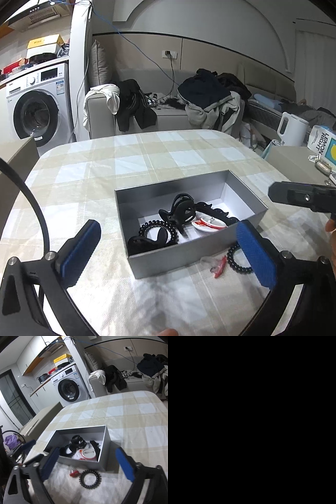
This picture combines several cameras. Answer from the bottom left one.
From this vantage point, how far off is the point at x=79, y=434 in cm?
24.9 centimeters
From the camera's point of view, is the small red clip located at x=74, y=473 more than 10 centimeters away? Write 1 for yes and 0 for no.
1
Say whether the table located at x=137, y=418 is located less than 20 centimeters from the camera that shot this. Write 1 for yes and 0 for no.
0
I'm trying to tell which is farther from the camera, the grey open box located at x=83, y=464 or the point at x=115, y=389.
the point at x=115, y=389
